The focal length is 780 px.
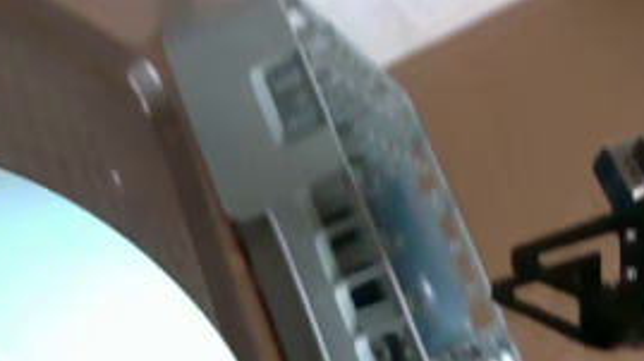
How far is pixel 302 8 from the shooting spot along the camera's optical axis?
0.682m

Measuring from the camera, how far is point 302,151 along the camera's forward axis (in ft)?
1.876

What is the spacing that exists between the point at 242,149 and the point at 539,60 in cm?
67.6

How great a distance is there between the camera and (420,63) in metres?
1.200

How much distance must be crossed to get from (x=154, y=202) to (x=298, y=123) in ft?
0.469

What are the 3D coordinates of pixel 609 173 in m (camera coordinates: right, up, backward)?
(0.181, 0.004, -0.501)

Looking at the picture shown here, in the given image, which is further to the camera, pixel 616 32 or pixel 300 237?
pixel 616 32

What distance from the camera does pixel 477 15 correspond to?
117.4 cm

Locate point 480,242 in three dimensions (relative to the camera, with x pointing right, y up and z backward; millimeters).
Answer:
(224, -91, -1120)

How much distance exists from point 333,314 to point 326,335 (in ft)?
0.054

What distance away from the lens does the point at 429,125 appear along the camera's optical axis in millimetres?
1183

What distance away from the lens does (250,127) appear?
23.06 inches

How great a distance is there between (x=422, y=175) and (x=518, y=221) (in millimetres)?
181

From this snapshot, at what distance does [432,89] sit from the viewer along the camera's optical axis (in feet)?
3.903

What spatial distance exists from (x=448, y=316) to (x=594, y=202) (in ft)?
1.494

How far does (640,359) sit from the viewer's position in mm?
1026

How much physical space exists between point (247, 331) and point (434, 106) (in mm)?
722

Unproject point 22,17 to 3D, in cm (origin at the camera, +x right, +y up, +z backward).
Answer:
(-16.6, 9.0, -43.0)

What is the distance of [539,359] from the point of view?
1.074 metres
